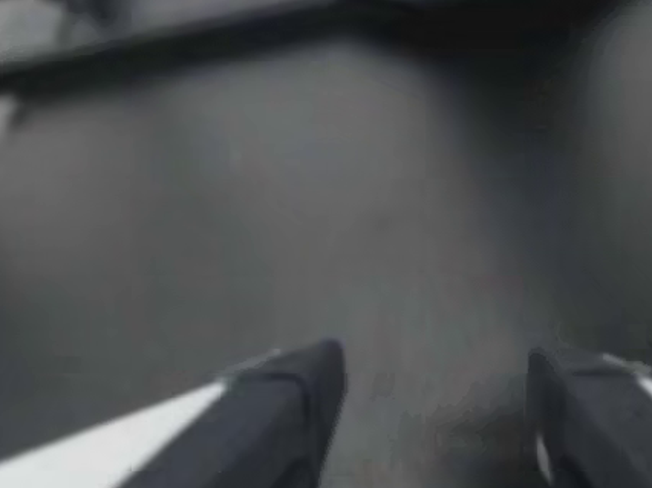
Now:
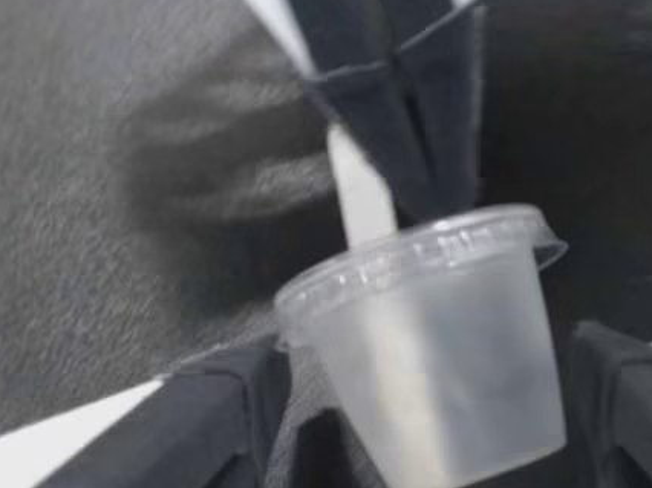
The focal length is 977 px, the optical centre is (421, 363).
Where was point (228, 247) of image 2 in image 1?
[487, 461]
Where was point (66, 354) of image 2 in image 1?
out of view
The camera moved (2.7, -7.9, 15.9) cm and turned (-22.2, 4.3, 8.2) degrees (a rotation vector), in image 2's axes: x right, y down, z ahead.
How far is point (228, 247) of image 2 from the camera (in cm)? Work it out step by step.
Same point in image 1: (487, 461)
Lens distortion: small
Without the rotation = (487, 461) rotated by (22.2, -4.3, -8.2) degrees = (400, 70)
Shift in y = 70 - 247 = -177 px
Pixels from centre = 70 - 363 = -293 px
Depth = (focal length * move down - pixels from centre * move ahead) / shift = (977 * (-7.9) - (-293) * 15.9) / (-177) = (-7718.3 - (-4658.7)) / (-177) = -3059.6 / (-177) = 17.3 cm
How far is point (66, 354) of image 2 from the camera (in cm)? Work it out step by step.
Same point in image 1: out of view, so can't triangulate
Depth by eye ≈ 17.4 cm
